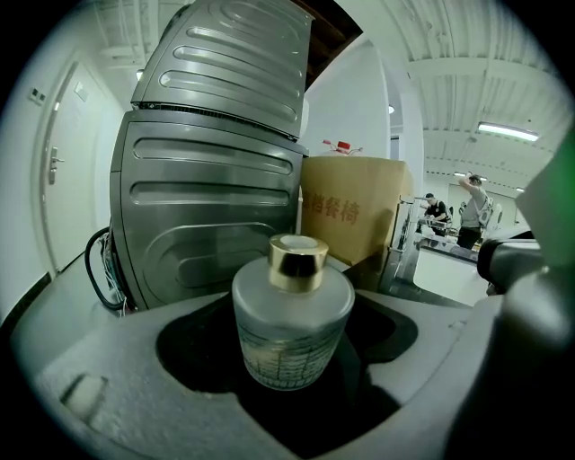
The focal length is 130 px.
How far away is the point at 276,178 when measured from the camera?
377 mm

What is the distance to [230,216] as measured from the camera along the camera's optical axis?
321 millimetres

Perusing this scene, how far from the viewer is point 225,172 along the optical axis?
11.24 inches

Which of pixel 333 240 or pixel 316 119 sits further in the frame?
pixel 316 119

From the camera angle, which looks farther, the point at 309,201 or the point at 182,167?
the point at 309,201

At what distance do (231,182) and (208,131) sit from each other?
13.0 cm

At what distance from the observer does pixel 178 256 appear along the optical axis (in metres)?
0.26

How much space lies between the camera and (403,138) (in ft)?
9.99

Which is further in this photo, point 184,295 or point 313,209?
point 313,209

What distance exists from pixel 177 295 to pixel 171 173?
11.45 inches

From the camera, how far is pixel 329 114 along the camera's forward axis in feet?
3.48

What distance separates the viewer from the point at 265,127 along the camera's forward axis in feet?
1.04

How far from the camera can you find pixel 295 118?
1.172ft

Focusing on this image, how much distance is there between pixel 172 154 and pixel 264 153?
220 mm

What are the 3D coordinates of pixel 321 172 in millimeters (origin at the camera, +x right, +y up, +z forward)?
(146, 253, 600)

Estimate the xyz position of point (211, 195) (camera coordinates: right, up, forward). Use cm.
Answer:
(-17.9, 7.2, 28.0)

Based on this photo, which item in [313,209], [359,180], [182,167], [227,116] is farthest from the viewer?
[313,209]

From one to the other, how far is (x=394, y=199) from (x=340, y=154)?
33.1 centimetres

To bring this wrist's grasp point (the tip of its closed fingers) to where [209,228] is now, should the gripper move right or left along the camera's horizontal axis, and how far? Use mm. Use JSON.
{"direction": "left", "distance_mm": 198}

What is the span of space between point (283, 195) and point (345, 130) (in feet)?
3.47

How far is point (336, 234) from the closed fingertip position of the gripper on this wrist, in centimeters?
50.0

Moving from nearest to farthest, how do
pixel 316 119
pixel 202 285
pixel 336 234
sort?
pixel 202 285
pixel 336 234
pixel 316 119

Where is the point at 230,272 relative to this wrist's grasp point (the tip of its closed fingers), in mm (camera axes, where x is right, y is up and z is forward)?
(-176, -76, 244)

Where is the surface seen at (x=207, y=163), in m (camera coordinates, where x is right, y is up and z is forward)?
(-0.181, 0.139, 0.257)

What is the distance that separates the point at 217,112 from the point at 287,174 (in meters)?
0.25

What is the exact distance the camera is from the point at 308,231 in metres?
0.69

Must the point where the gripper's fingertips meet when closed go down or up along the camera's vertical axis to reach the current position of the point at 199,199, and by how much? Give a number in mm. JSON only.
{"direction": "up", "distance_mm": 115}
